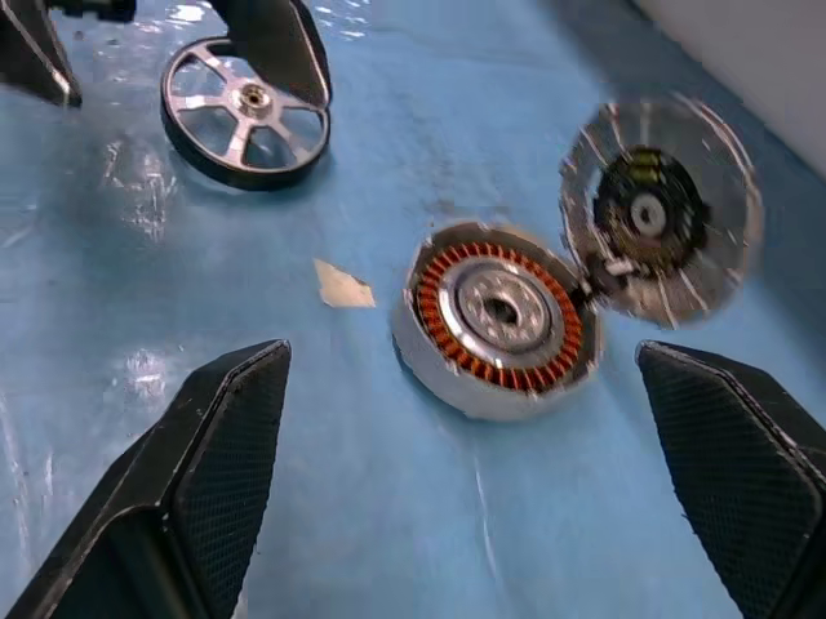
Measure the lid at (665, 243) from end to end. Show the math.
Real span: about 8.8 cm
Endpoints: (647, 100), (676, 325)
Apparent span = sqrt((676 - 647)^2 + (325 - 100)^2) = 227 px
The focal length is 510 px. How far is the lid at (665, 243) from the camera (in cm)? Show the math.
Depth = focal length * real span / apparent span = 510 * 8.8 / 227 = 19.8 cm
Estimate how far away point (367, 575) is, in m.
0.18
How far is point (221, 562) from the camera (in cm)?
7.0
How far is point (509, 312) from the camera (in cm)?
22.7
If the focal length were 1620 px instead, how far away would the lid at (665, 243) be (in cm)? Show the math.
Depth = focal length * real span / apparent span = 1620 * 8.8 / 227 = 62.8 cm
